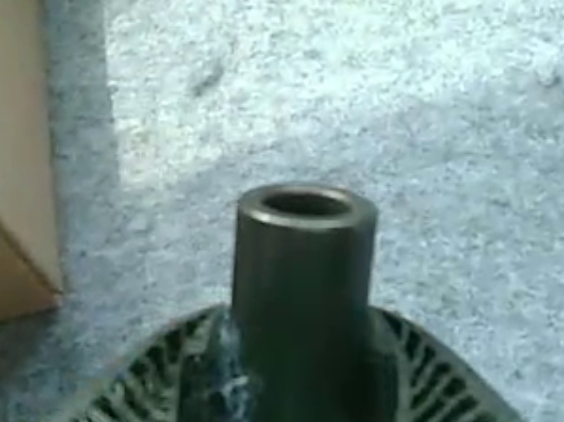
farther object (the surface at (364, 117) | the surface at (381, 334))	surface at (364, 117)
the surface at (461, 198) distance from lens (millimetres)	226
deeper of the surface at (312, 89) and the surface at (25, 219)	surface at (312, 89)
